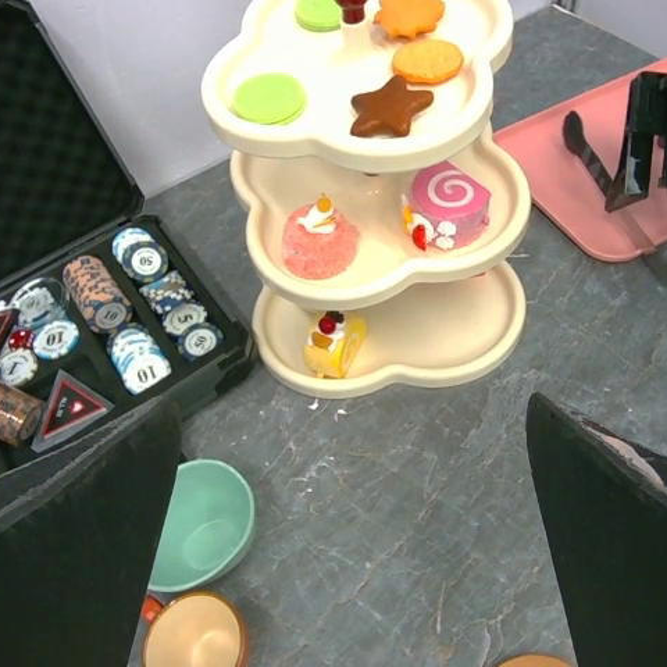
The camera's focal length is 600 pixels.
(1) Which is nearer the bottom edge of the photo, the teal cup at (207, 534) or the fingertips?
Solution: The teal cup at (207, 534).
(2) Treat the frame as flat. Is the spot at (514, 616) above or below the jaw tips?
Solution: Below.
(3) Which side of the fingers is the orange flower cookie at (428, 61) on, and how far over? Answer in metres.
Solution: 0.047m right.
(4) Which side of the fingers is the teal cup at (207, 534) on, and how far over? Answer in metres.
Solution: 0.113m left.
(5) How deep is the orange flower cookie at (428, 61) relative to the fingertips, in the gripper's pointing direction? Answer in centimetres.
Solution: 27.9cm.
